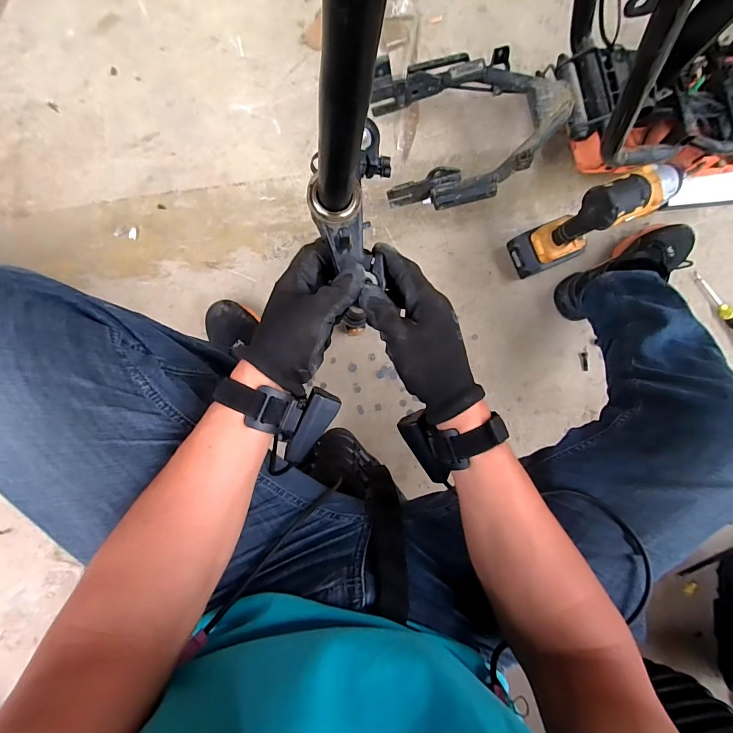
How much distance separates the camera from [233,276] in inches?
27.40

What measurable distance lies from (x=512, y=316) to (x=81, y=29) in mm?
966

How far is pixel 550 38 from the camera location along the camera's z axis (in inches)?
30.06

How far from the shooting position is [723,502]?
0.332 metres

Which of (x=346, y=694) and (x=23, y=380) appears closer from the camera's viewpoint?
(x=346, y=694)

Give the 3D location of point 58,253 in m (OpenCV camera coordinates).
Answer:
(-0.544, -0.200, 0.661)

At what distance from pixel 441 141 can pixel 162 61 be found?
543 millimetres

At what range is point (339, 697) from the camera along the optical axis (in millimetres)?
213

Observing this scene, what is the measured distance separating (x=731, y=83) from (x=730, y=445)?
753 millimetres

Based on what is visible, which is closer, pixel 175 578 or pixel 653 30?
pixel 175 578

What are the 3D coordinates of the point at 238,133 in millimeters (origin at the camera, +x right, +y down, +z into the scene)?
(-244, -446, 713)

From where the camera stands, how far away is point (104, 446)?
273mm

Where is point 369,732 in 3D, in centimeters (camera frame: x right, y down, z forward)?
(0.2, 19.8, 20.2)

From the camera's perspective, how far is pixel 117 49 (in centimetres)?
68.9

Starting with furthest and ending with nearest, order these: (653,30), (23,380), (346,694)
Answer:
1. (653,30)
2. (23,380)
3. (346,694)

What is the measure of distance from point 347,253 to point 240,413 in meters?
0.168

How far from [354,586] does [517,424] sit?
52.2 centimetres

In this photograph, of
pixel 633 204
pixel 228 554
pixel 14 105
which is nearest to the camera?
pixel 228 554

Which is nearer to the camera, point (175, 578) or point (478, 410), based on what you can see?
point (175, 578)

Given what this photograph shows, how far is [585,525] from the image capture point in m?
0.360

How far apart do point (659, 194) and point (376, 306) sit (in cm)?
45.0

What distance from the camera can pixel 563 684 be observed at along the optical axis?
26.5 cm

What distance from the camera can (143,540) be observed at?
0.254 meters
